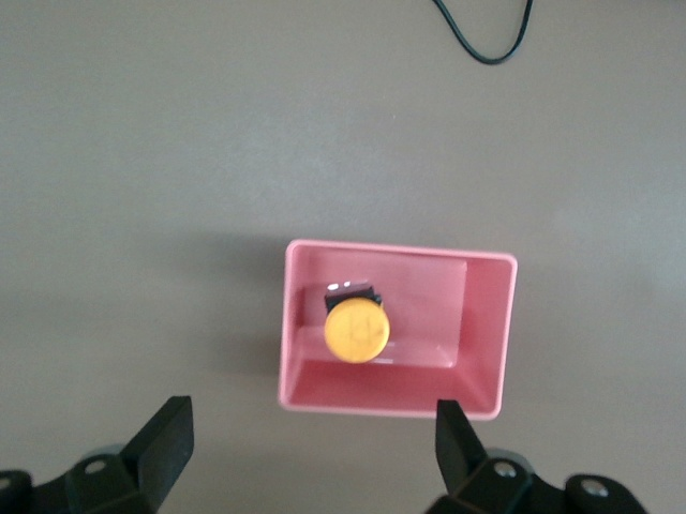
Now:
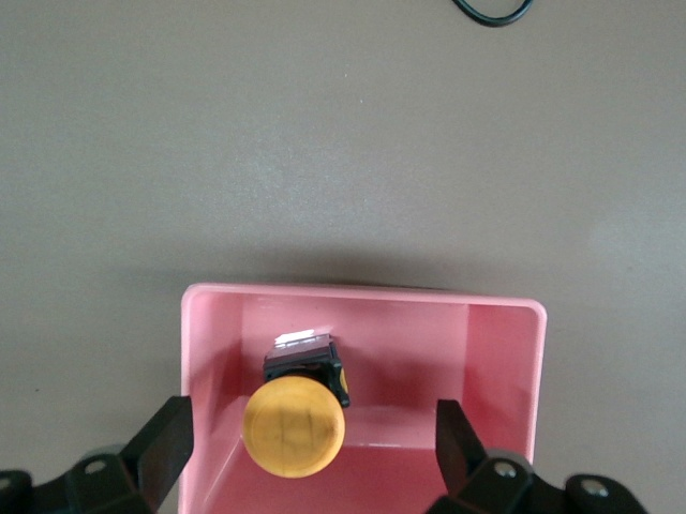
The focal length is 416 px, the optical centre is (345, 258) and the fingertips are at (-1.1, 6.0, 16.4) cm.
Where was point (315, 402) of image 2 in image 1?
[372, 314]
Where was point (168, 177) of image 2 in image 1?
[254, 168]
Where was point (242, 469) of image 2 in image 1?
[311, 368]
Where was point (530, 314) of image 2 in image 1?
[506, 265]
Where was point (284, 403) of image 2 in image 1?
[353, 314]
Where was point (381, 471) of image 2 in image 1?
[403, 375]
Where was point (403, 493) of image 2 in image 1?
[419, 389]
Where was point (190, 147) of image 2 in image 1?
[270, 146]
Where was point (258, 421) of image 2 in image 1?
[336, 325]
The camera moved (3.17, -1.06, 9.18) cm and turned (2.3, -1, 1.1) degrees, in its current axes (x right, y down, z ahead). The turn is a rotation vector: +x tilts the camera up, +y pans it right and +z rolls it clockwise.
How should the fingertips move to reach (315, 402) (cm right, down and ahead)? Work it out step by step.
In image 1: (372, 314)
Lens distortion: small
Corrected for the turn = (372, 314) rotated by (-2.3, 1, -1.1) degrees = (381, 331)
Parallax in y = 331 − 402 = -71 px
Pixels from centre = 331 − 258 = 73 px
Depth = (focal length × move down − pixels from centre × move ahead) / parallax = (416 × (-1.06) − 73 × 9.18) / (-71) = (-440.96 − 670.14) / (-71) = -1111.1 / (-71) = 15.6 cm
Right of the camera = (x − centre x) × depth / focal length = (315 − 345) × 15.6 / 416 = -1.1 cm
Down from the camera = (y − centre y) × depth / focal length = (402 − 258) × 15.6 / 416 = 5.4 cm
Offset = (right, down, depth) − fingertips = (-1.1, 5.4, 15.6) − (-1.1, 6.0, 16.4) = (0.0, -0.6, -0.8) cm
Is that point where the fingertips would close? yes
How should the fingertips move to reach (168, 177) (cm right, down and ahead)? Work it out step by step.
In image 1: (254, 168)
Lens distortion: small
Corrected for the turn = (254, 168) rotated by (-2.3, 1, -1.1) degrees = (261, 187)
Parallax in x = 261 − 168 = 93 px
Pixels from centre = 261 − 345 = -84 px
Depth = (focal length × move right − pixels from centre × move ahead) / parallax = (416 × 3.17 − (-84) × 9.18) / 93 = (1318.72 − (-771.12)) / 93 = 2089.84 / 93 = 22.5 cm
Right of the camera = (x − centre x) × depth / focal length = (168 − 345) × 22.5 / 416 = -9.6 cm
Down from the camera = (y − centre y) × depth / focal length = (177 − 258) × 22.5 / 416 = -4.4 cm
Offset = (right, down, depth) − fingertips = (-9.6, -4.4, 22.5) − (-1.1, 6.0, 16.4) = (-8.5, -10.4, 6.1) cm
Is that point where the fingertips would close? no
